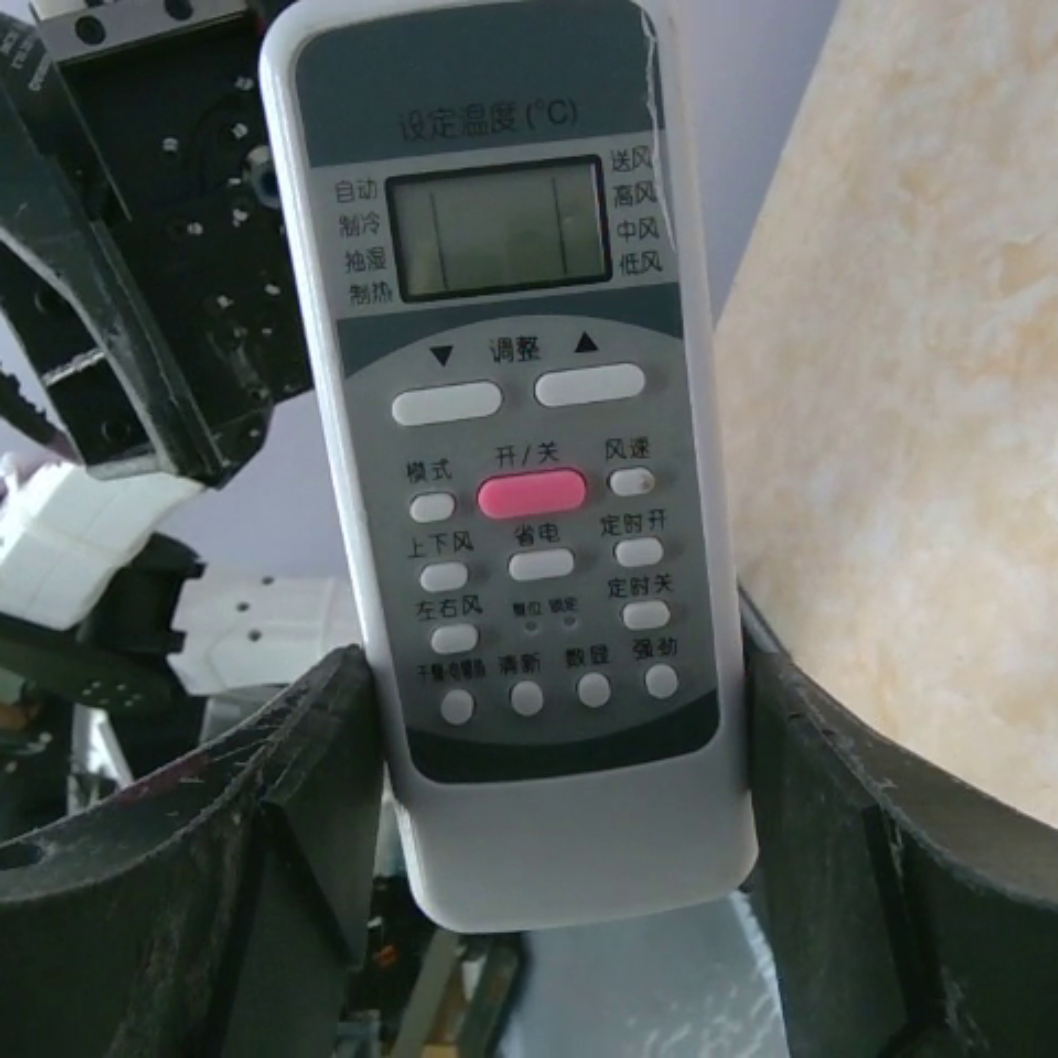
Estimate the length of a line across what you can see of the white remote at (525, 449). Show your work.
Real size ≈ 5.0 cm
Opposite edges: (333, 478), (715, 421)
Apparent size = √((715 - 333)² + (478 - 421)²) = 386 px
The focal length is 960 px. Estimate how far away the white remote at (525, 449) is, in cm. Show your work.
Distance from the camera = focal length · real size / apparent size = 960 · 5.0 / 386 = 12.4 cm
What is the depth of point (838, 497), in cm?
54.9
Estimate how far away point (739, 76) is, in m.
0.741
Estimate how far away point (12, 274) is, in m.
0.203
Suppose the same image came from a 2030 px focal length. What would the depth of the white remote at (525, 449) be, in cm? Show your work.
Distance from the camera = focal length · real size / apparent size = 2030 · 5.0 / 386 = 26.3 cm
